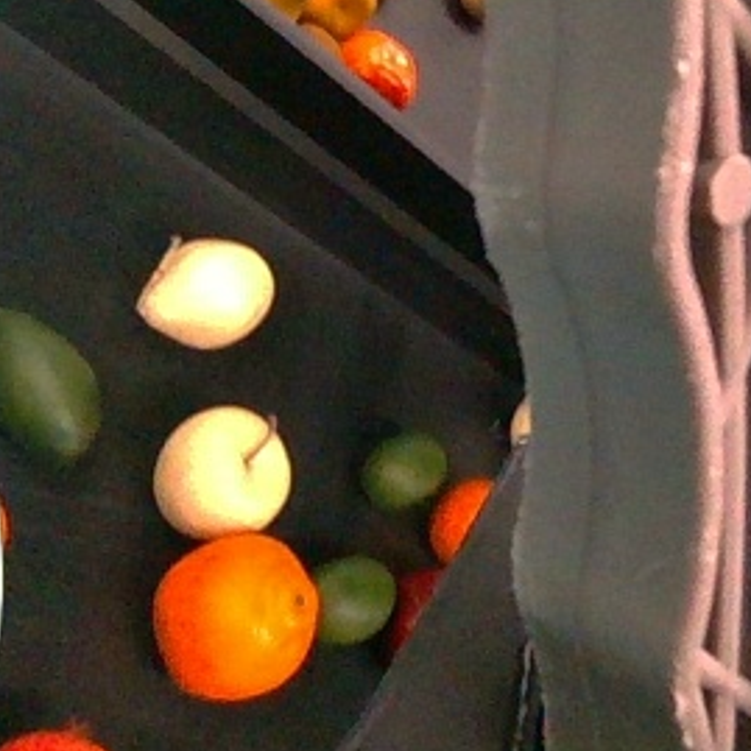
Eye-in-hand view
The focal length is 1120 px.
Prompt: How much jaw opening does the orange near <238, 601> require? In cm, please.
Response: 9.0 cm.

